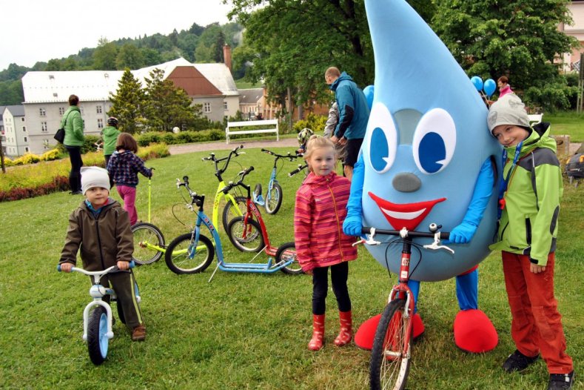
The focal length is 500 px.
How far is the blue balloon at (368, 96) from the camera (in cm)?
511.5
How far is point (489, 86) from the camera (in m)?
4.902
